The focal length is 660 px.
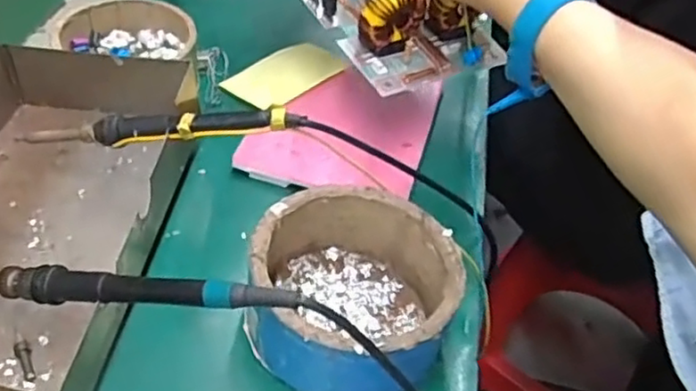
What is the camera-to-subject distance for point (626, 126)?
358 mm

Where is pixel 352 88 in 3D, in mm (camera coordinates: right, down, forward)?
(2, -94, 585)

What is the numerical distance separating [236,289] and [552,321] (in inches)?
50.76

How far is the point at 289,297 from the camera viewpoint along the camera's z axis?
0.316m

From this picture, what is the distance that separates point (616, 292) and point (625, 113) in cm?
64.6

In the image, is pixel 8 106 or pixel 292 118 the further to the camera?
pixel 8 106

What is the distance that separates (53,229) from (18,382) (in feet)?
0.378

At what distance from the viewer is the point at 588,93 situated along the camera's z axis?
0.382 metres

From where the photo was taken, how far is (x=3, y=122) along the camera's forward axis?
0.509 m

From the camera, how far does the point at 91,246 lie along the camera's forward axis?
42.9 centimetres

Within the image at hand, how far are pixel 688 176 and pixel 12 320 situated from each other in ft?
1.226

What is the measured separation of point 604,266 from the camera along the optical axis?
0.920 metres

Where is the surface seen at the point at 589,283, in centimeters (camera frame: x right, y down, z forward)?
(32.9, 12.3, 97.0)

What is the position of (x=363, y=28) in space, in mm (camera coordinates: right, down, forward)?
(9, -126, 505)

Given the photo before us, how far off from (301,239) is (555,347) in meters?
1.199

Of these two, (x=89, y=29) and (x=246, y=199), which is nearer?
(x=246, y=199)

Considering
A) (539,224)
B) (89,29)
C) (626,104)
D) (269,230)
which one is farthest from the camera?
(539,224)

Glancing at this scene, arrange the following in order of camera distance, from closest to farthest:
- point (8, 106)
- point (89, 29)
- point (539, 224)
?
point (8, 106)
point (89, 29)
point (539, 224)

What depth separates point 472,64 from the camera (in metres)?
0.531

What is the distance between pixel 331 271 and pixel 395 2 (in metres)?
0.201

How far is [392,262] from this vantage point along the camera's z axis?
459 millimetres

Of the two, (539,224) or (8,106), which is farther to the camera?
(539,224)

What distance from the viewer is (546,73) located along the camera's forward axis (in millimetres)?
426
